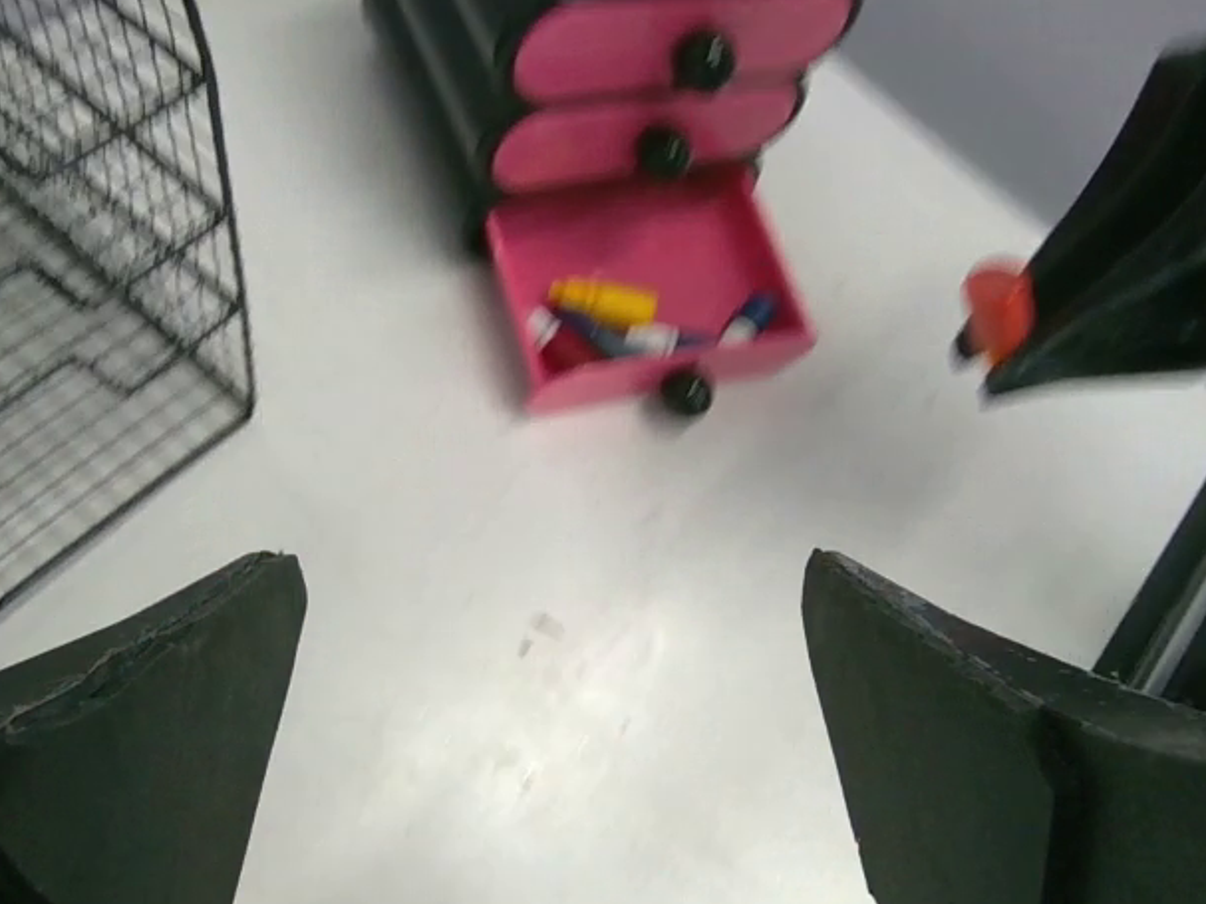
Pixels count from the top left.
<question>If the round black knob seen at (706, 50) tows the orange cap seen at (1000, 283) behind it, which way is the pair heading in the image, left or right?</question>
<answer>Left</answer>
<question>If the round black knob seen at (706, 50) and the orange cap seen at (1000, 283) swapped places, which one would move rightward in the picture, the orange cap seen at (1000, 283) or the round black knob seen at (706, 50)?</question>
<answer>The round black knob</answer>
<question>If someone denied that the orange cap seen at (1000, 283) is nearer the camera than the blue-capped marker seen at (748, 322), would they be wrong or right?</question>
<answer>Wrong</answer>
